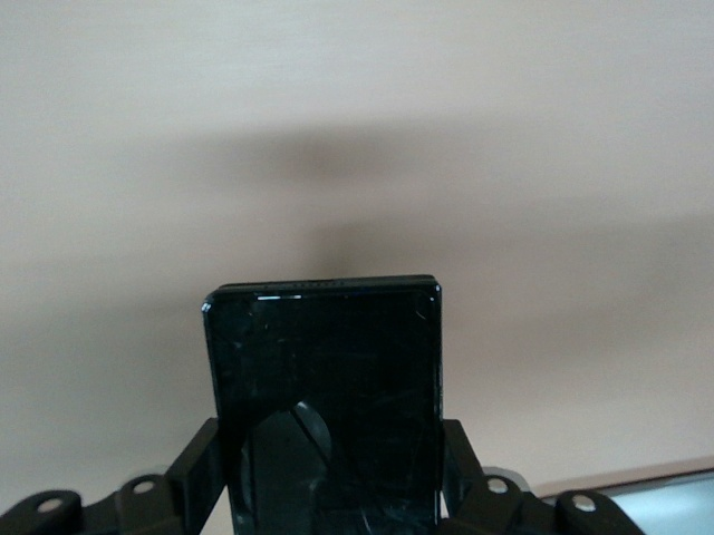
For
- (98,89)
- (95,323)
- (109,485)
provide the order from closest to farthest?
1. (98,89)
2. (95,323)
3. (109,485)

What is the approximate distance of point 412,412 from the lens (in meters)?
0.134

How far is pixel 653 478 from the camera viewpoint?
388 millimetres

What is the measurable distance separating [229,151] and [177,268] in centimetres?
7.8

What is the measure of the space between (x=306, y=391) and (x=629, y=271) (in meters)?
0.266

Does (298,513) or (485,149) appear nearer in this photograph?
(298,513)

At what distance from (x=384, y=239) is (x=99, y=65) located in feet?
0.577

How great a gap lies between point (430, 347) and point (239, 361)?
0.192ft

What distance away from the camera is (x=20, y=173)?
0.229m

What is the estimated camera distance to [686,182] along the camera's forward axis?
10.98 inches

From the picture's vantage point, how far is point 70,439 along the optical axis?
0.297 meters

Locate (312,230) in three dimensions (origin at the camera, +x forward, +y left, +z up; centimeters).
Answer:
(26.1, 2.9, 2.5)

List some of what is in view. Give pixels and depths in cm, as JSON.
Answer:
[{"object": "long black slab phone", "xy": [324, 379], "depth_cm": 13.3}]

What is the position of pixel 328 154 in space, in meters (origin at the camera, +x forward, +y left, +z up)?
(0.245, 0.018, 0.067)

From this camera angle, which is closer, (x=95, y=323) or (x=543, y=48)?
(x=543, y=48)

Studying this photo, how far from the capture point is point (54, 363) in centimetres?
27.4

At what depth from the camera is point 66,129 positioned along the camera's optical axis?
0.224m

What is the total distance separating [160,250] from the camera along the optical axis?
0.254 metres
